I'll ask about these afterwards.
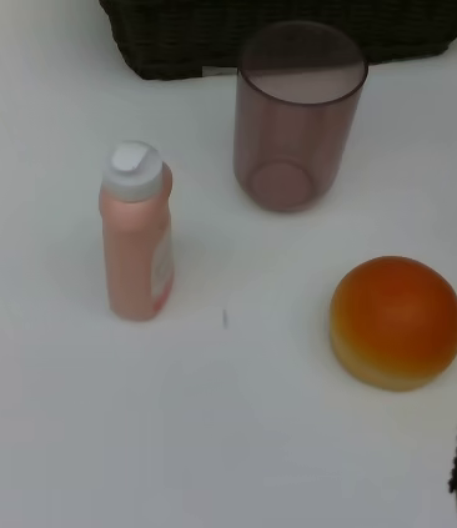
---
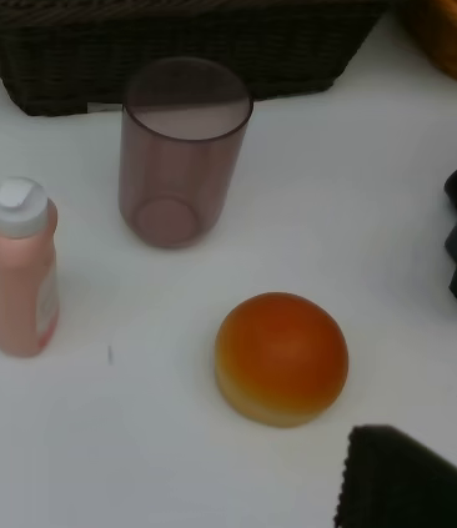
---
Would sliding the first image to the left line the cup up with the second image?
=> Yes
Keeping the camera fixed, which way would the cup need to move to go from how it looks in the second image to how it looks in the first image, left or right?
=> Right
